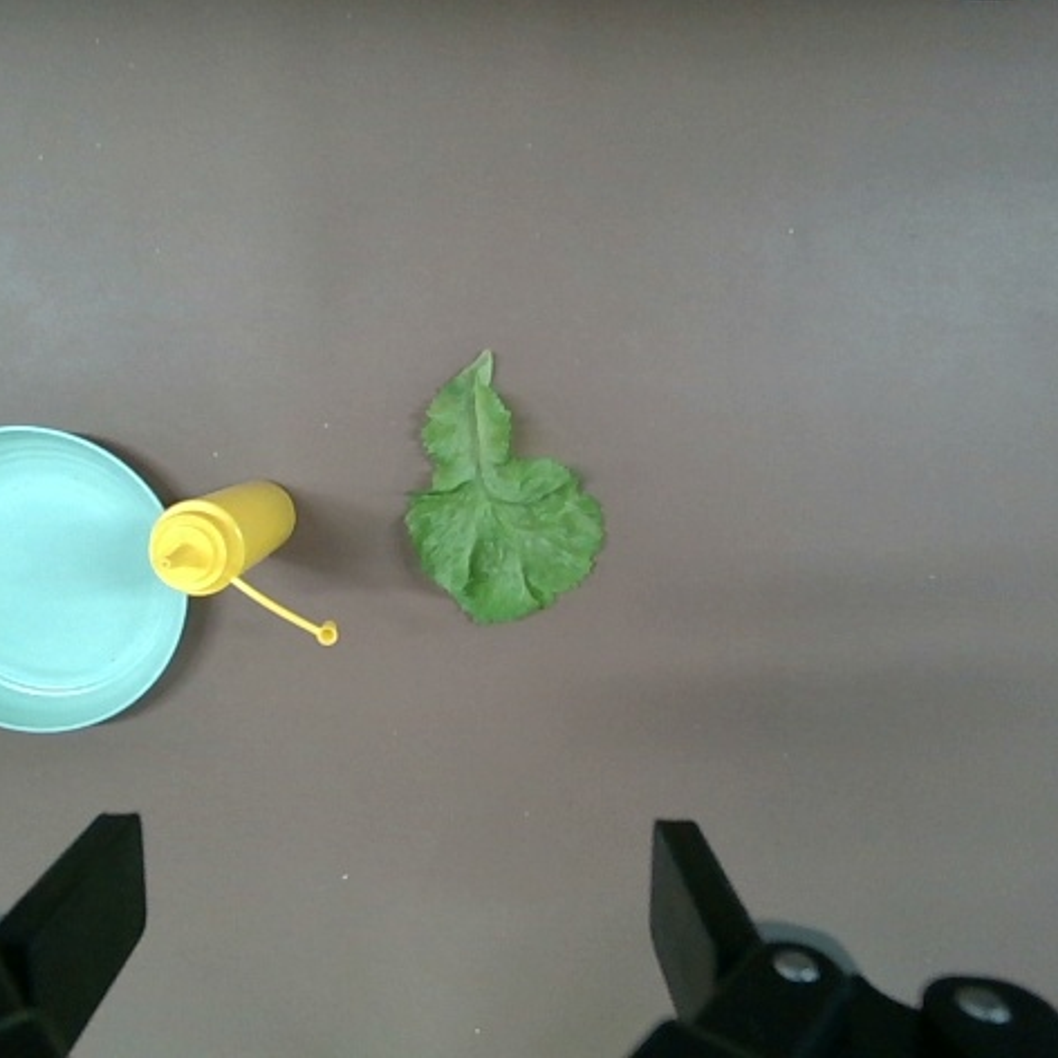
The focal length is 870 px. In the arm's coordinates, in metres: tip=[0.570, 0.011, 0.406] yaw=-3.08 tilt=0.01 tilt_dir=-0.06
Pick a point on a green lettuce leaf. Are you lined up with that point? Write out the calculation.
Green lettuce leaf: pixel (505, 530)
Going straight down, the gripper lands at: (444, 547)
Offset right in the image ≈ 0.040 m
Offset up in the image ≈ 0.010 m
Image right, in the arm's axes = (cos(yaw), sin(yaw)) = (cos(-3.08), sin(-3.08)) = (-0.998, -0.062)
Image up, in the arm's axes = (-sin(yaw), cos(yaw)) = (0.062, -0.998)
Move = offset right · image right + offset up · image up = 0.040 · (-0.998, -0.062) + 0.010 · (0.062, -0.998) = (-0.039, -0.012) m
Goal = tip + move = (0.570, 0.011) + (-0.039, -0.012) = (0.531, -0.001) m
Length of the move = √((-0.039)² + (-0.012)²) = 0.041 m
Lined up (within 0.02 m)? 0.041 ≥ 0.02, so no
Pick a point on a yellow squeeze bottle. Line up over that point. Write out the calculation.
Yellow squeeze bottle: pixel (205, 541)
Going straight down, the gripper lands at: (444, 547)
Offset right in the image ≈ -0.111 m
Offset up in the image ≈ 0.024 m
Image right, in the arm's axes = (cos(yaw), sin(yaw)) = (cos(-3.08), sin(-3.08)) = (-0.998, -0.062)
Image up, in the arm's axes = (-sin(yaw), cos(yaw)) = (0.062, -0.998)
Move = offset right · image right + offset up · image up = -0.111 · (-0.998, -0.062) + 0.024 · (0.062, -0.998) = (0.112, -0.017) m
Goal = tip + move = (0.570, 0.011) + (0.112, -0.017) = (0.682, -0.006) m
Length of the move = √(0.112² + (-0.017)²) = 0.113 m
Lined up already (within 0.02 m)? 0.113 ≥ 0.02, so no
